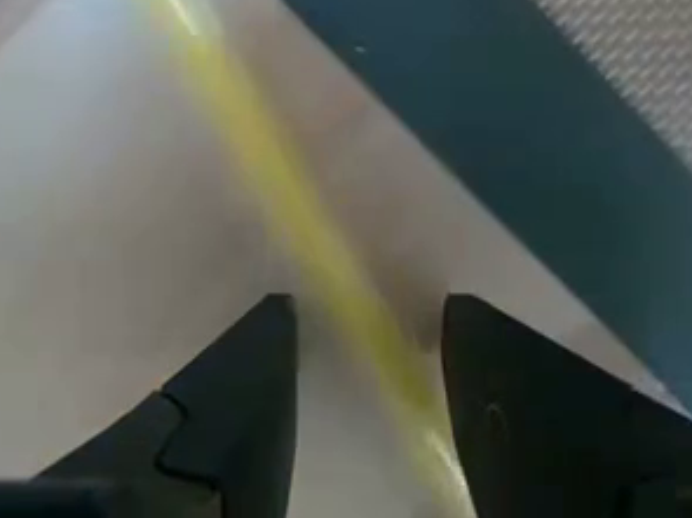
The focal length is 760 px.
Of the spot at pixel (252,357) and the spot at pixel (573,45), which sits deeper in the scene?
spot at pixel (573,45)

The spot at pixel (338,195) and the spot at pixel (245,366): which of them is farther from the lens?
spot at pixel (338,195)

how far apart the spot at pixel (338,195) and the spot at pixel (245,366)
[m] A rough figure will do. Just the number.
0.04

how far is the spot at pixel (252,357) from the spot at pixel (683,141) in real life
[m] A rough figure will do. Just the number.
0.08

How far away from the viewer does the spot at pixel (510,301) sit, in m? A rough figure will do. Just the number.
0.12

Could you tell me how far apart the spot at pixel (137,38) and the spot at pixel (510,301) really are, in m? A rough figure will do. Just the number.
0.07

